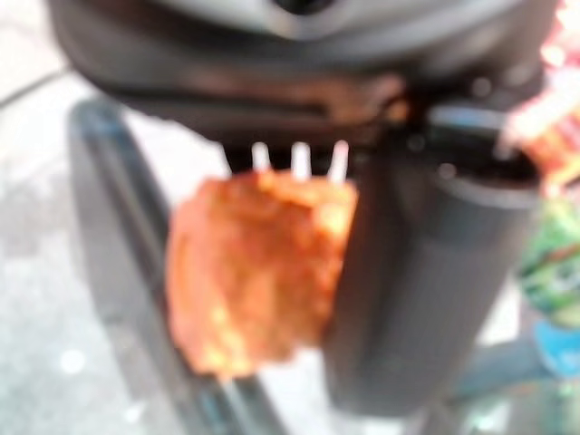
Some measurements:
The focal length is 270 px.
Question: How much distance separates the camera from the spot at pixel <132, 180>? [centimeters] Write numbers in words.
Answer: Sixteen centimetres.

Question: If I'm looking through this camera, how far away is the spot at pixel <61, 259>? [centimeters] Write numbers in words.
Answer: Thirteen centimetres.

Question: Tell me if the spot at pixel <143, 168> is beyond 40 centimetres from the camera. Reply YES or NO.
Answer: NO.

Question: How much farther into the scene does the spot at pixel <309, 300> lie than the spot at pixel <471, 210>? [centimeters] Write numbers in words.
Answer: Four centimetres.

Question: Please tell me the depth of the spot at pixel <35, 256> as seen from the camera. [centimeters] Write numbers in words.
Answer: Thirteen centimetres.

